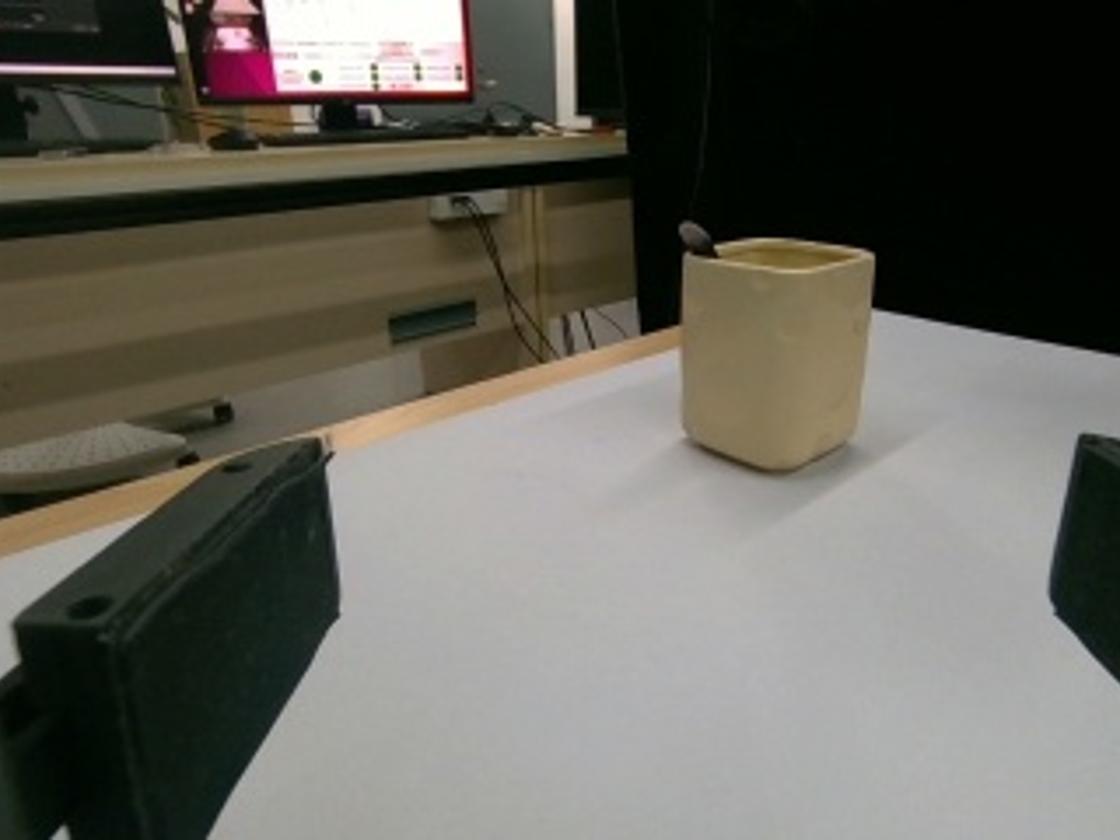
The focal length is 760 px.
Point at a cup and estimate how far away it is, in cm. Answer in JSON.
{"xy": [775, 295], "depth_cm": 36.2}
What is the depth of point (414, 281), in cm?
158.4
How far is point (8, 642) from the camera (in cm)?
28.5
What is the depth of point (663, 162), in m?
1.50
